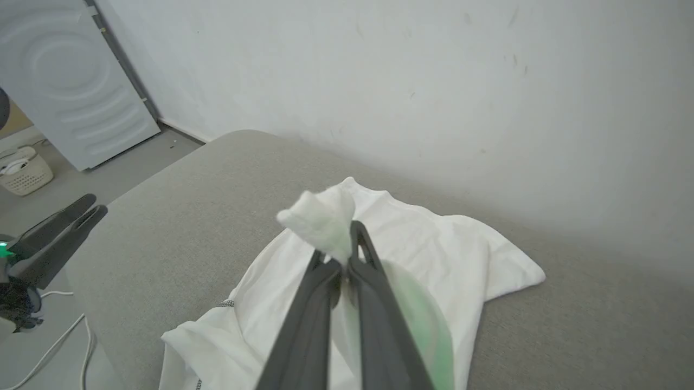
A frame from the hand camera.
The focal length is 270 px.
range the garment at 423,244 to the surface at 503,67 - 11.3 inches
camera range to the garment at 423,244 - 15.3 inches
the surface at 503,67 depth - 15.3 inches
